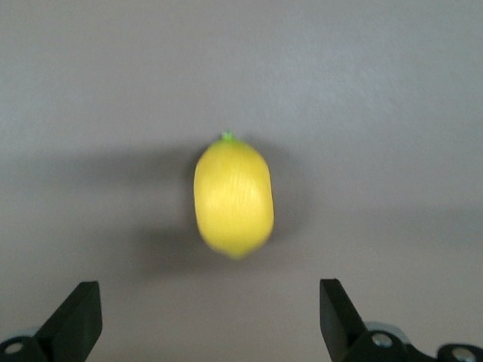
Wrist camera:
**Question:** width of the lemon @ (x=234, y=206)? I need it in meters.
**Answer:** About 0.05 meters.

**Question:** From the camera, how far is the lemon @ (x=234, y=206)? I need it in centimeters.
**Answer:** About 25 centimeters.

